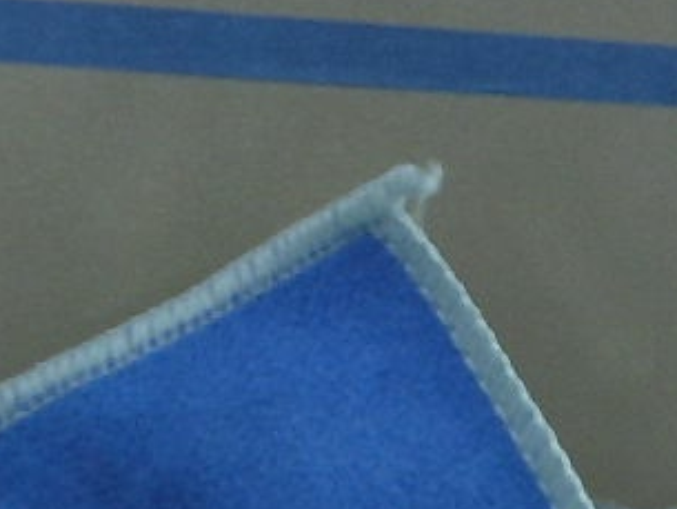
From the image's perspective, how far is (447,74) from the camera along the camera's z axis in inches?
6.74

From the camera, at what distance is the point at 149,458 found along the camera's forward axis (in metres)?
0.156

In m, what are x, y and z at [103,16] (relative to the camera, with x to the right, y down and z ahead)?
(-0.037, -0.037, 0.165)

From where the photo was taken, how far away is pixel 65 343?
0.547 ft

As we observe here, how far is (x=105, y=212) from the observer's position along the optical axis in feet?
0.549

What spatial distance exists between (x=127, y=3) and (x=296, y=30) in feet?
0.089

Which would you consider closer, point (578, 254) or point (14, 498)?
point (14, 498)

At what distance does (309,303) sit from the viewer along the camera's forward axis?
161 millimetres

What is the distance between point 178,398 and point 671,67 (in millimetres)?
99

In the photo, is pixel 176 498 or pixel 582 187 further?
pixel 582 187

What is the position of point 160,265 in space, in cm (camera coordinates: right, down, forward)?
(-2.9, 0.2, 16.8)

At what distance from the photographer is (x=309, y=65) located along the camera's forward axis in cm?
16.9

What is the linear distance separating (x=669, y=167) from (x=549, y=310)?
0.032m

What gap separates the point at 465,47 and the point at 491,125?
0.53 inches

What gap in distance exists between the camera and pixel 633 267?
177mm

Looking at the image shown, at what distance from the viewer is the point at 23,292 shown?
6.54 inches

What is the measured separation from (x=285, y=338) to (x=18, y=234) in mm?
46

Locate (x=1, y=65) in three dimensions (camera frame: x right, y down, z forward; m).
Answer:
(-0.053, -0.029, 0.164)

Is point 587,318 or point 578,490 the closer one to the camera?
point 578,490

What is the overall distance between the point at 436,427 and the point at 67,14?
0.284 feet

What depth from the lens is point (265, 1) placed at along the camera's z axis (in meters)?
0.169
